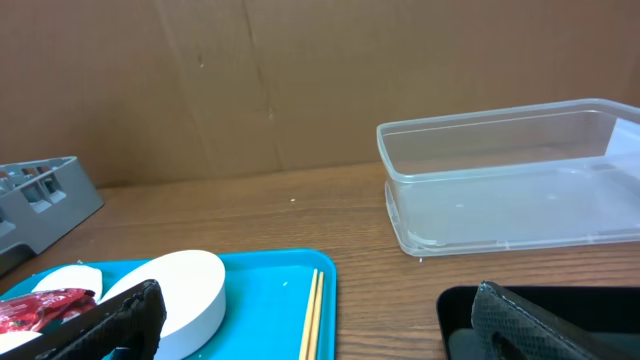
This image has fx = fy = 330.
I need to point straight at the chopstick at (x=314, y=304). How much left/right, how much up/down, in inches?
left: 0.1, then down: 6.9
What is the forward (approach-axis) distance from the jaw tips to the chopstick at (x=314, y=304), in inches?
6.7
